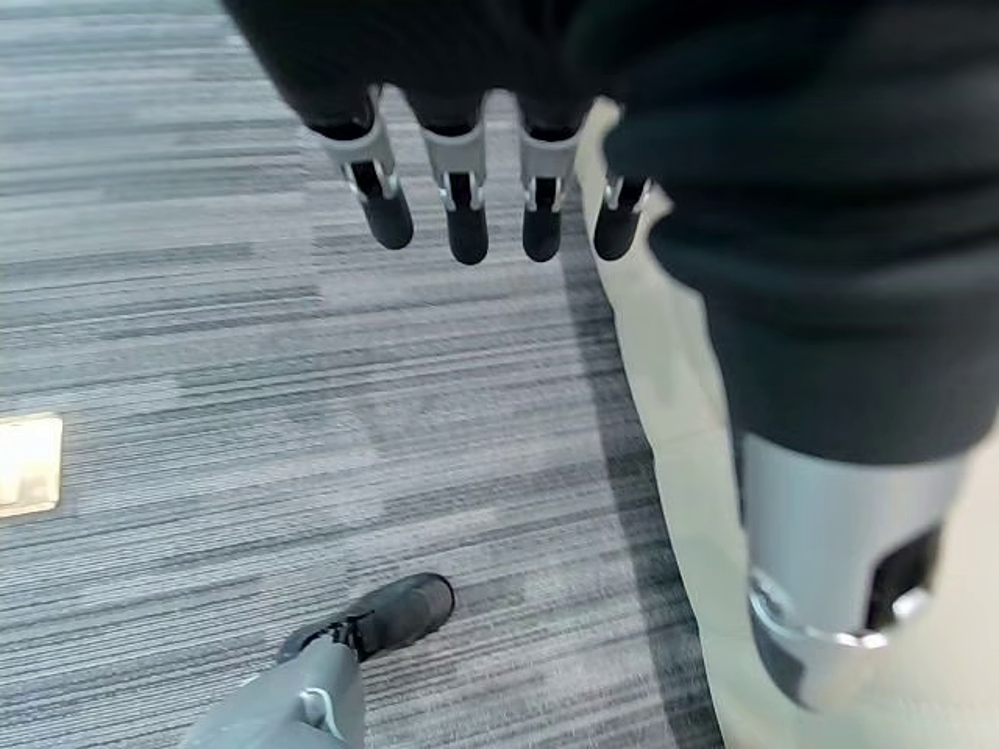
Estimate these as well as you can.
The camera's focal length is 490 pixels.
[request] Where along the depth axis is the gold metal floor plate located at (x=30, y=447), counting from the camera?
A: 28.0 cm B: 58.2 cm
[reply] B
